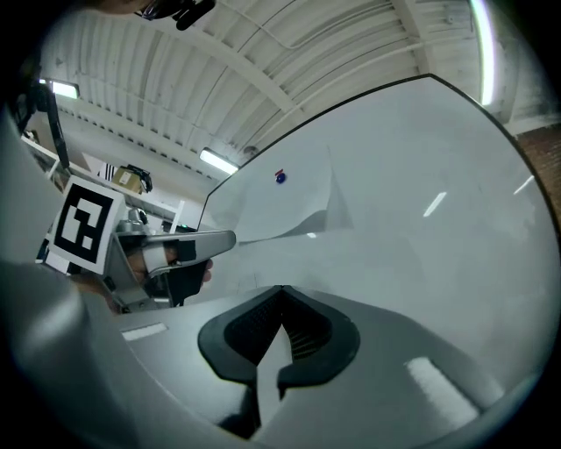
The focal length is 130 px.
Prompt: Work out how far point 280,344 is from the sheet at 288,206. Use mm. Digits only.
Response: 270

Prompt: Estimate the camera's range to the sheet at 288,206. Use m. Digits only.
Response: 0.289

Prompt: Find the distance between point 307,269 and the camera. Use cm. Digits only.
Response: 20.9

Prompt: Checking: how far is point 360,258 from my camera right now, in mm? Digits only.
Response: 162

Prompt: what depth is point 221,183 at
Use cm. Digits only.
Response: 70.2

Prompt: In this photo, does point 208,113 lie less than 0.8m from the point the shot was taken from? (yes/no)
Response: no

